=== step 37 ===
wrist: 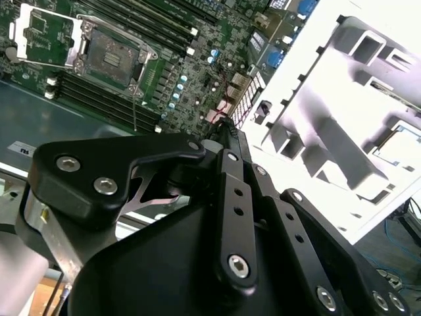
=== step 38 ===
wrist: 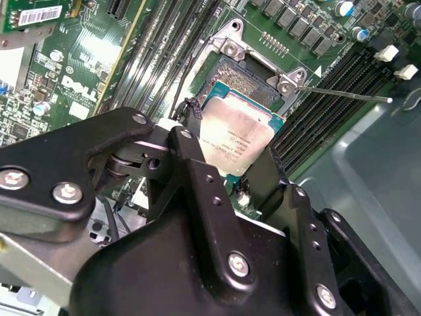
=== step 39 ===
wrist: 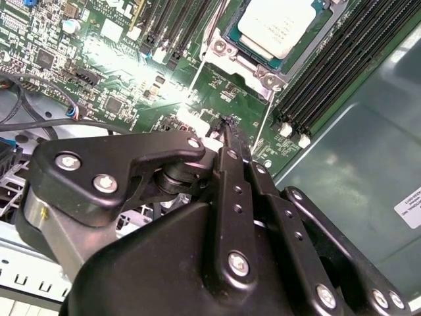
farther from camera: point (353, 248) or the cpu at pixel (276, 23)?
The cpu at pixel (276, 23).

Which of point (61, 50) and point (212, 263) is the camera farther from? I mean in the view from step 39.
Point (61, 50).

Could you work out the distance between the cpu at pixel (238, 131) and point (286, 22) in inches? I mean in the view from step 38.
3.0 in.

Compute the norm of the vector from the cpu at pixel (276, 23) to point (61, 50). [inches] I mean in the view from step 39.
6.3 in.

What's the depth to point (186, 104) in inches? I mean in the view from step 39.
8.6 in.

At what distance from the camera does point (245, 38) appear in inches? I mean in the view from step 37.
12.2 in.

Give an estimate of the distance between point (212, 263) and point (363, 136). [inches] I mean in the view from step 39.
6.8 in.

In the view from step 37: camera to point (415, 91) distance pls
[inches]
13.7 in.

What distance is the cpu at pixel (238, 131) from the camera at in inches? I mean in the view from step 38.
5.9 in.

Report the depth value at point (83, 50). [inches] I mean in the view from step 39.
7.7 in.

